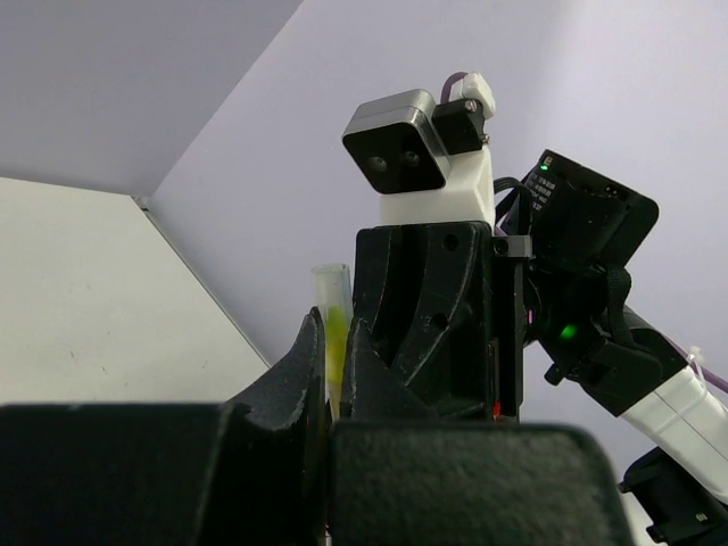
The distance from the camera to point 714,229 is 23.6 in.
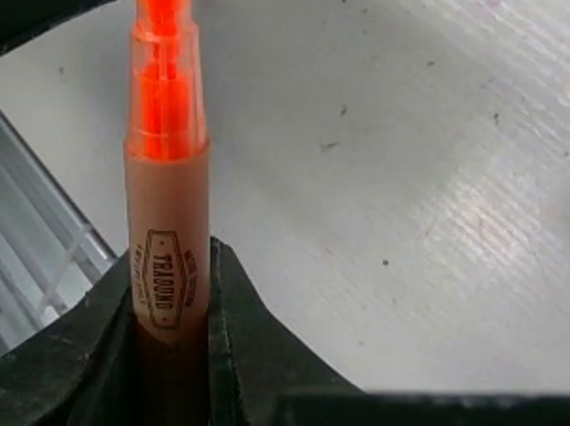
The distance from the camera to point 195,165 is 3.6 in.
